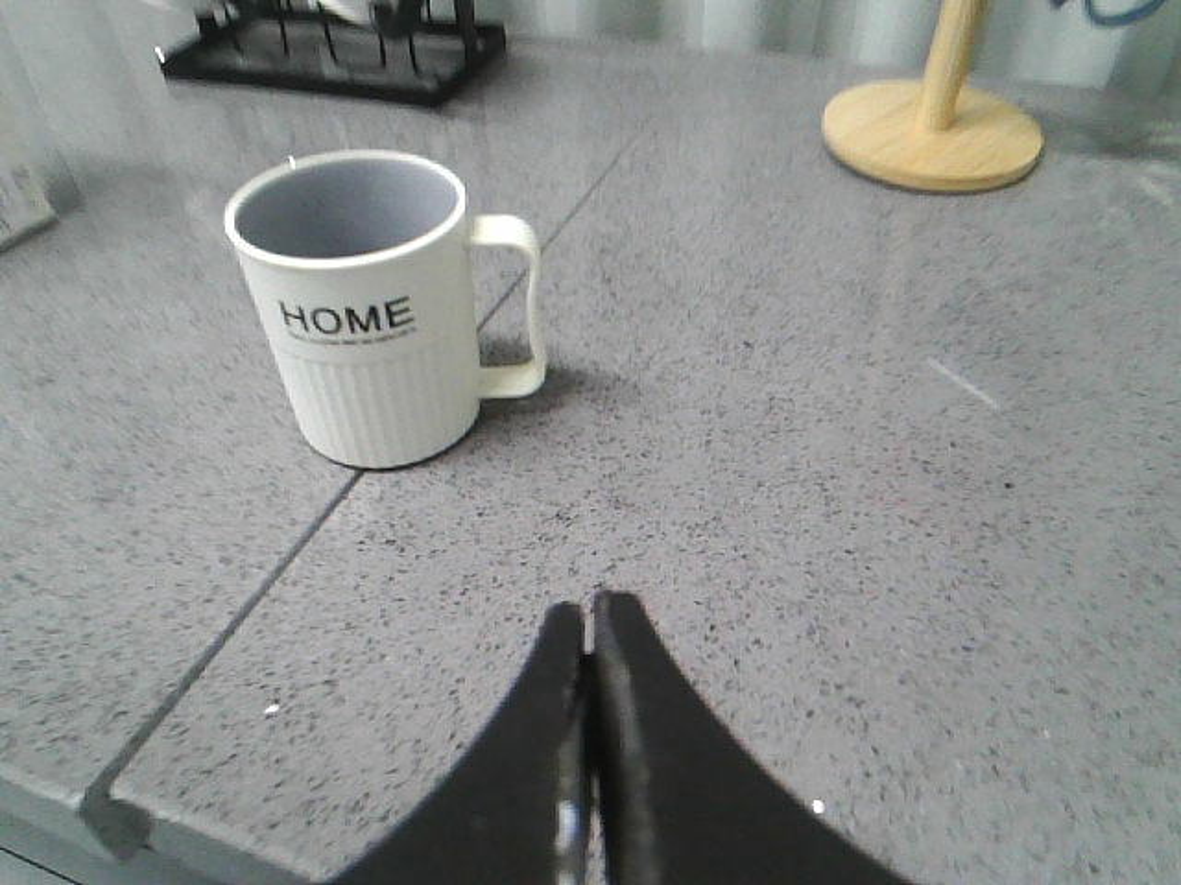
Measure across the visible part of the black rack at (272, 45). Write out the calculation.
True size: about 25.8 cm
Edge pixels: (157, 53), (502, 53)
Apparent size = 502 - 157 = 345 px
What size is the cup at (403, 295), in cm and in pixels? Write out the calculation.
True size: about 11.6 cm
Edge pixels: (349, 149), (458, 440)
Apparent size = sqrt((458 - 349)^2 + (440 - 149)^2) = 311 px
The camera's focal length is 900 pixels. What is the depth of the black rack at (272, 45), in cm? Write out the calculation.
Depth = focal length * true size / apparent size = 900 * 25.8 / 345 = 67.3 cm
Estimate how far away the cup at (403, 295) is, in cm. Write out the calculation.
Depth = focal length * true size / apparent size = 900 * 11.6 / 311 = 33.6 cm
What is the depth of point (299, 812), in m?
0.248
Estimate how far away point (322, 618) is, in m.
0.297
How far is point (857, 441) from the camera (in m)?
0.355
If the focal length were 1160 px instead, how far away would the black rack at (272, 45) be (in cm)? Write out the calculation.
Depth = focal length * true size / apparent size = 1160 * 25.8 / 345 = 86.7 cm
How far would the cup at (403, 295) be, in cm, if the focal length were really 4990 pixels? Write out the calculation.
Depth = focal length * true size / apparent size = 4990 * 11.6 / 311 = 186.1 cm
